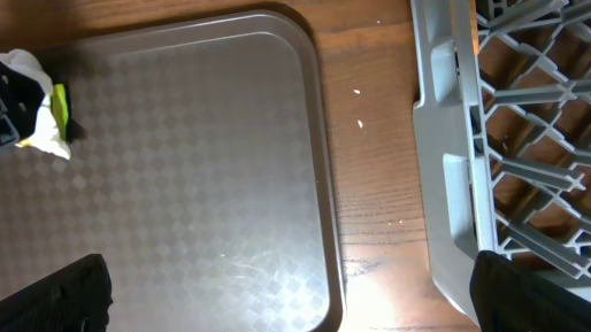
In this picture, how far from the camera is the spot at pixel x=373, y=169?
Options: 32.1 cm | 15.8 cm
32.1 cm
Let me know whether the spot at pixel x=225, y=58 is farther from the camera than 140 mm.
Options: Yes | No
Yes
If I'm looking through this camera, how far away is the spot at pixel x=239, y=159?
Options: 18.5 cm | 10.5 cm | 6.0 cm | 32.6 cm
32.6 cm
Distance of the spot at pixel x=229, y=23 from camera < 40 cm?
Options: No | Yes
Yes
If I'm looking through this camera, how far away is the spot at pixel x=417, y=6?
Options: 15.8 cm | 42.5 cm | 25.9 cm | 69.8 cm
25.9 cm
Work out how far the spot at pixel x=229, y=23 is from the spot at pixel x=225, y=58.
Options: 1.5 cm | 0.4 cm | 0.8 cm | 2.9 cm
2.9 cm
